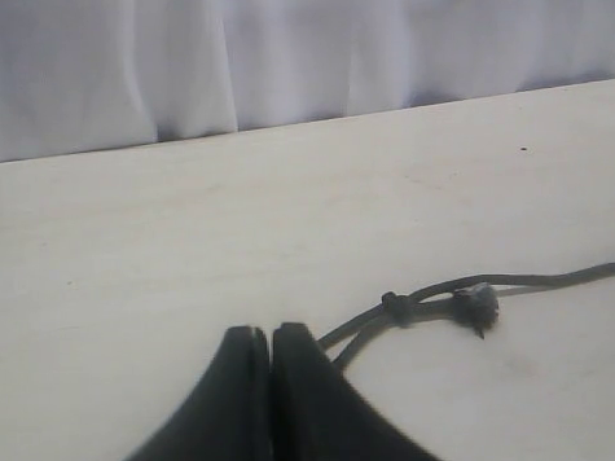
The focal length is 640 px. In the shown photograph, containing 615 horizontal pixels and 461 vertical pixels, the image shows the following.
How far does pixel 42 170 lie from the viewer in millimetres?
601

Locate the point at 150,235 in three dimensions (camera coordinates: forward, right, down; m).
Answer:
(0.501, -0.125, 0.004)

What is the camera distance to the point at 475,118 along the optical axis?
2.183 feet

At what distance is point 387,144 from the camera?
24.58 inches

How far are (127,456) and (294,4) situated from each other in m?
0.434

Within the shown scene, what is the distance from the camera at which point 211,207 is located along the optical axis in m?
0.534

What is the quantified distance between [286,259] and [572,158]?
28.8cm

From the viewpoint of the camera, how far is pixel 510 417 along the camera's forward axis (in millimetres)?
346

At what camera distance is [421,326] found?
40.5 cm

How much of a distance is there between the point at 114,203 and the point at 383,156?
25.0 cm

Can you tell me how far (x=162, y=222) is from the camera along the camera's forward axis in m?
0.517

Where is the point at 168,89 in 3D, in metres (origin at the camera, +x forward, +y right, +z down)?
(0.613, -0.135, -0.137)

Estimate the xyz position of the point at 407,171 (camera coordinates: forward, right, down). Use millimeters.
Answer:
(575, 88, -52)

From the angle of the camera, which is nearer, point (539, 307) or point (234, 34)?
point (539, 307)

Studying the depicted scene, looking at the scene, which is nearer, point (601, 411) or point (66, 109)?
point (601, 411)

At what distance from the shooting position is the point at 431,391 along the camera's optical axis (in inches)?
14.20

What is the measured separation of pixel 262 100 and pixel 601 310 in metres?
0.374

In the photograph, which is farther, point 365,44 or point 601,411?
point 365,44

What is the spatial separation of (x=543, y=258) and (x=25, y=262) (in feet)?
1.245

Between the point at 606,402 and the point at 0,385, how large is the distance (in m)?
0.341

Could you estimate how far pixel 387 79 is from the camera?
0.668m
